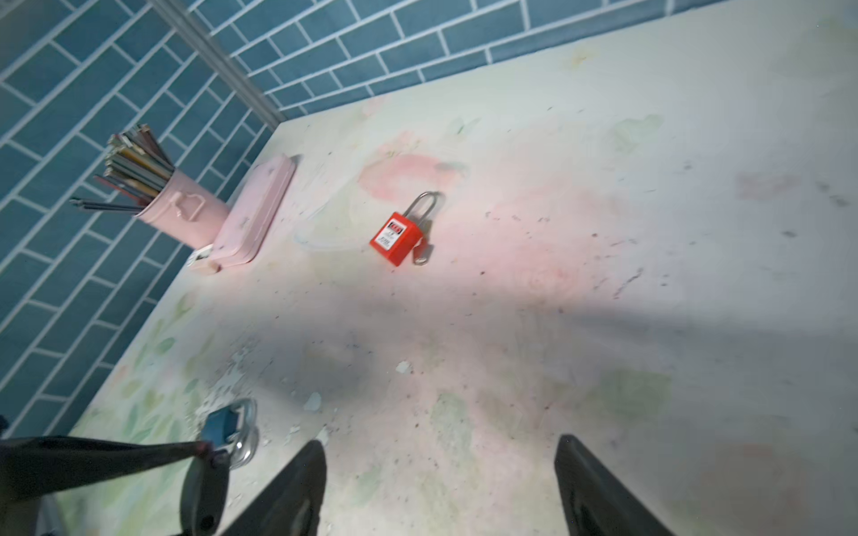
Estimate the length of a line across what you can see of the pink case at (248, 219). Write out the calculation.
True size: about 20.5 cm
Edges: (225, 266), (281, 154)
Size in pixels = sqrt((281 - 225)^2 + (266 - 154)^2) = 125 px
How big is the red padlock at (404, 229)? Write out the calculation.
True size: about 9.7 cm
Edges: (382, 255), (438, 192)
Size in pixels = sqrt((438 - 382)^2 + (255 - 192)^2) = 84 px
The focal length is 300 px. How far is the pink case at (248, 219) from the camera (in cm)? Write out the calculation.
Depth = focal length * true size / size in pixels = 300 * 20.5 / 125 = 49.2 cm
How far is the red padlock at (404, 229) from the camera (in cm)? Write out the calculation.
Depth = focal length * true size / size in pixels = 300 * 9.7 / 84 = 34.6 cm
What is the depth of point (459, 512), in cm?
19.8
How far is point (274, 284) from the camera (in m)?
0.42
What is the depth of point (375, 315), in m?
0.31
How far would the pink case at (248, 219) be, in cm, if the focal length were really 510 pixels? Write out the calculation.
Depth = focal length * true size / size in pixels = 510 * 20.5 / 125 = 83.6 cm
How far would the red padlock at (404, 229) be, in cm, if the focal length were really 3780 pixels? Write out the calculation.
Depth = focal length * true size / size in pixels = 3780 * 9.7 / 84 = 436.5 cm
